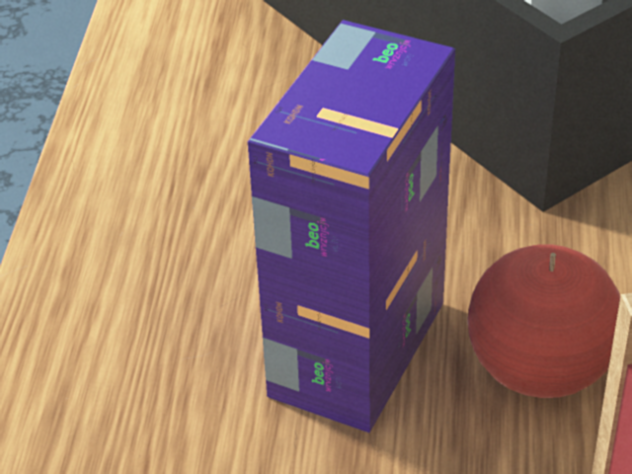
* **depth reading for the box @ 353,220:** 64 cm
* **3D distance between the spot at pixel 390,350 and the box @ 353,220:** 11 cm
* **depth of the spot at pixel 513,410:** 75 cm
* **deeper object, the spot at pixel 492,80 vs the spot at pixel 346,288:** the spot at pixel 492,80
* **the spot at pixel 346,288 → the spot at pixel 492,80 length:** 22 cm
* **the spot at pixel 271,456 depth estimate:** 73 cm
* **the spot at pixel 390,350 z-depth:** 73 cm
